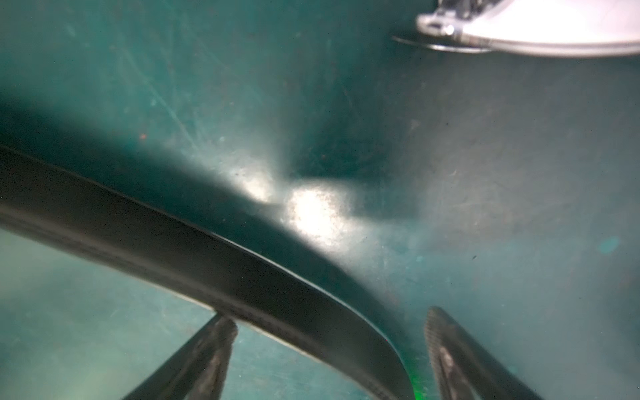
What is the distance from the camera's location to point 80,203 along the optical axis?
0.090 m

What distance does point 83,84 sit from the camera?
9.1 cm

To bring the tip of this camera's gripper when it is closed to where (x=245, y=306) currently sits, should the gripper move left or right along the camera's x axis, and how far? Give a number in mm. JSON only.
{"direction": "left", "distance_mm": 31}

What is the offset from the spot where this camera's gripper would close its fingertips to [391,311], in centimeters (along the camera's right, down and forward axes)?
(4.0, 1.5, 4.2)

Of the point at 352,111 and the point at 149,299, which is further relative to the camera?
the point at 149,299

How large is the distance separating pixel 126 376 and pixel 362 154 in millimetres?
246

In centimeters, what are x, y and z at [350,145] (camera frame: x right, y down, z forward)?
(1.1, -2.0, 9.6)

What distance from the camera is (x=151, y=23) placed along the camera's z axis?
0.267 ft

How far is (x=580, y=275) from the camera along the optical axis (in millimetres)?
120

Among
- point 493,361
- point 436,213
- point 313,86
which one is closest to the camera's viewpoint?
point 493,361

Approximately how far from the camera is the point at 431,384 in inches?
6.58

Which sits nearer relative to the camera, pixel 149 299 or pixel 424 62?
pixel 424 62

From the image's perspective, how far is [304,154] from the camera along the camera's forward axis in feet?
0.324

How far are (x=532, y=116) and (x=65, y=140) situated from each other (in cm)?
20.0

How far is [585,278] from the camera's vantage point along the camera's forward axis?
12.0 centimetres

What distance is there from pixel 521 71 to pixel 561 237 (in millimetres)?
81

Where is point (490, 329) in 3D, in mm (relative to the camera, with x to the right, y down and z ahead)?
(104, 78, 140)

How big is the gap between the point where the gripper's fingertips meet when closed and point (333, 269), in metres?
0.033

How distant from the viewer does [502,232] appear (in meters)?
0.111

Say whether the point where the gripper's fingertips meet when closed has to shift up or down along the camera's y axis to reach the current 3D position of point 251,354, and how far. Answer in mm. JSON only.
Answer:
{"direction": "down", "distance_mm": 56}

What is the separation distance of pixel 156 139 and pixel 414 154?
114 millimetres

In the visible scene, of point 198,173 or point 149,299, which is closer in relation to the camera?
point 198,173

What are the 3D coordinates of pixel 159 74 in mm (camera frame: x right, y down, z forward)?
(-65, -45, 88)

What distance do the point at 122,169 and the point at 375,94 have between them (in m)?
0.119

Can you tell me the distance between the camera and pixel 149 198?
112 millimetres

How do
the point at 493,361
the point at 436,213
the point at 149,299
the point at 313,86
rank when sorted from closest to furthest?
1. the point at 493,361
2. the point at 313,86
3. the point at 436,213
4. the point at 149,299

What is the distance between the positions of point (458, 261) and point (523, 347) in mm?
87
